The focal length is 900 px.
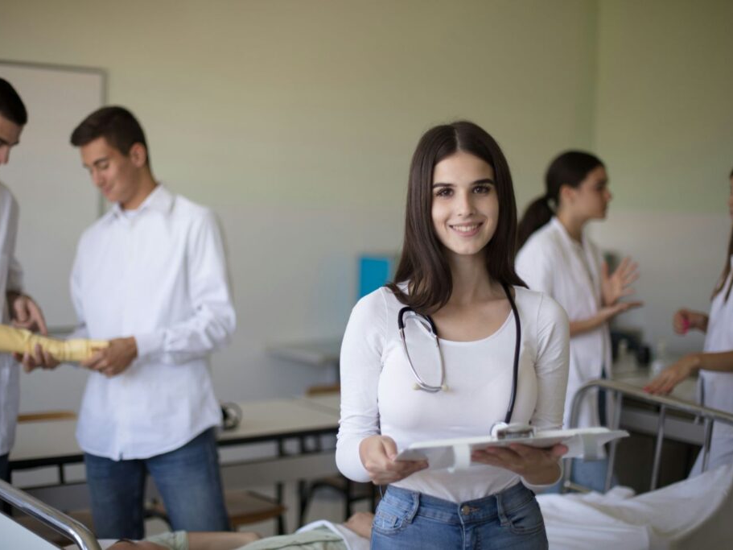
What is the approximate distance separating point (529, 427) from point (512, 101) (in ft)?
17.9

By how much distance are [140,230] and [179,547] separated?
1.02 m

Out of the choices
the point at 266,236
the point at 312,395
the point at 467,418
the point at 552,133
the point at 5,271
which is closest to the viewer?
the point at 467,418

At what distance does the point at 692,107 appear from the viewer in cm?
443

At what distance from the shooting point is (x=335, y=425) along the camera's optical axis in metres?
3.93

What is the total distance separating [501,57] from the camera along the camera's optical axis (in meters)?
6.69

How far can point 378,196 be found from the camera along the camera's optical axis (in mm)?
6283

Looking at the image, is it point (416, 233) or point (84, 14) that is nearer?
point (416, 233)

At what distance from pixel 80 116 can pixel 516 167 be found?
10.6 ft

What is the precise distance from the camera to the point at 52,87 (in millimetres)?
4946

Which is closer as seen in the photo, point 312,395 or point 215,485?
point 215,485

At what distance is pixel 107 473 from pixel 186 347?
19.4 inches

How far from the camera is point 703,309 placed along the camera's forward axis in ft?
15.1

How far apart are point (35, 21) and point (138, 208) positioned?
249 centimetres

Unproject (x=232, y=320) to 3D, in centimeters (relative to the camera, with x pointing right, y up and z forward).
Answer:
(-43, -15, 291)

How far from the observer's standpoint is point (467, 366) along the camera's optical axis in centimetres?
174

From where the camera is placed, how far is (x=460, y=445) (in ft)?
4.89

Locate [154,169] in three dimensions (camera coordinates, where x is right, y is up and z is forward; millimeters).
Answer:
(-1264, 627, 5326)

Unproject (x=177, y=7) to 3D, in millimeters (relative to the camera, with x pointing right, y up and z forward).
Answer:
(-1126, 1591, 5331)

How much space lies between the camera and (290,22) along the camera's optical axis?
5.74 meters

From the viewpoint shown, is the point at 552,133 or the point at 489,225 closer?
the point at 489,225

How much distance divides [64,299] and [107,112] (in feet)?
8.19

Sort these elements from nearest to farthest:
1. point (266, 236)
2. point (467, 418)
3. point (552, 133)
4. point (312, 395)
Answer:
point (467, 418) → point (312, 395) → point (266, 236) → point (552, 133)
